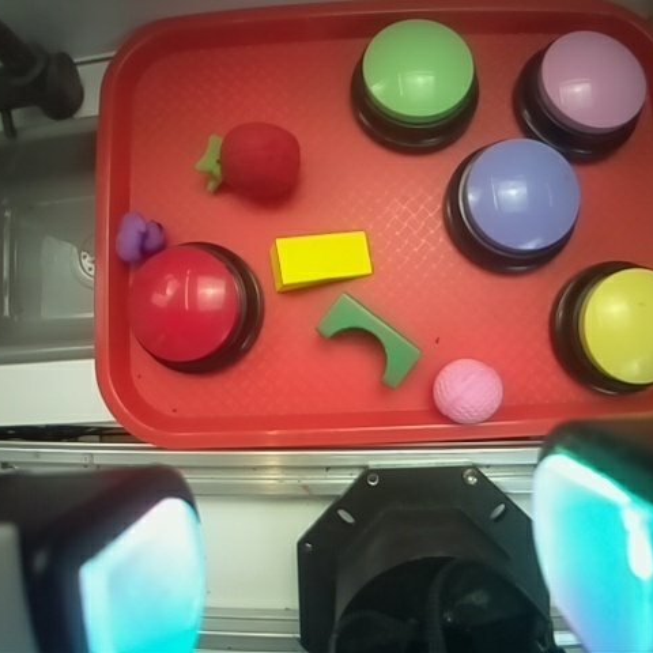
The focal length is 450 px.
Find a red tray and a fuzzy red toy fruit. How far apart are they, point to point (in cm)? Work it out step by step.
Red tray: at (125, 110), depth ~ 30.7 cm
Fuzzy red toy fruit: at (260, 162), depth ~ 28.1 cm
Difference in the image plane ~ 11.7 cm
Depth difference = 30.7 - 28.1 = 2.6 cm
Straight-line distance = sqrt(difference in the image plane**2 + depth difference**2) = sqrt(11.7**2 + 2.6**2) = 12.0 cm
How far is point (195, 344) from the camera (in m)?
0.281
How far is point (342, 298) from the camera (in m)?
0.287
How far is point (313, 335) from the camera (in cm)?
30.5
